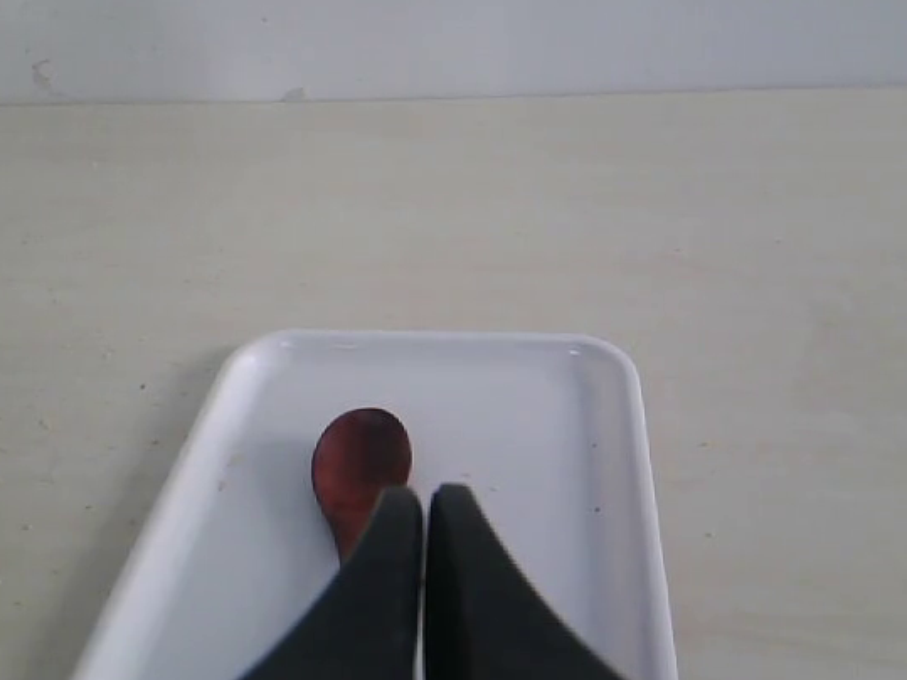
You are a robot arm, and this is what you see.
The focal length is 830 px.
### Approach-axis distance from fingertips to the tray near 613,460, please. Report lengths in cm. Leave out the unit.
20.7

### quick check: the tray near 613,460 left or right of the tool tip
right

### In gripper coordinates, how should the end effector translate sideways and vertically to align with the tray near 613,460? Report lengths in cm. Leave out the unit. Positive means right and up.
(7.9, -10.5)

